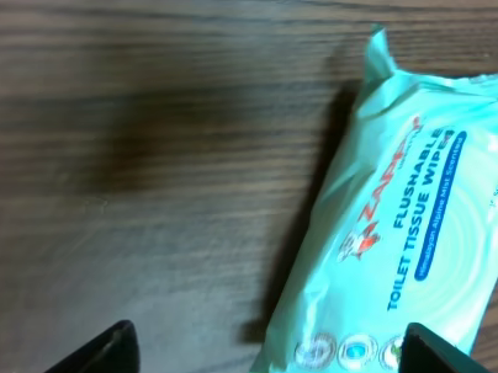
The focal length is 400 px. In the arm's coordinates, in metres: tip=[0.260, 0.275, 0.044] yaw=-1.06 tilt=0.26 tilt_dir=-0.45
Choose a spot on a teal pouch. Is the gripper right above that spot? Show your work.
Teal pouch: at (423, 195)
Spot straight below the gripper: (237, 255)
Offset right in the image ~ 0.053 m
Offset up in the image ~ 0.027 m
Image right, in the arm's axes = (cos(yaw), sin(yaw)) = (cos(-1.06), sin(-1.06)) = (0.489, -0.872)
Image up, in the arm's axes = (-sin(yaw), cos(yaw)) = (0.872, 0.489)
Move = offset right * image right + offset up * image up = 0.053 * (0.489, -0.872) + 0.027 * (0.872, 0.489) = (0.049, -0.033) m
Goal = tip + move = (0.260, 0.275) + (0.049, -0.033) = (0.309, 0.242) m
Length of the move = sqrt(0.049**2 + (-0.033)**2) = 0.059 m
Lined up (within 0.02 m)? 0.059 >= 0.02, so no
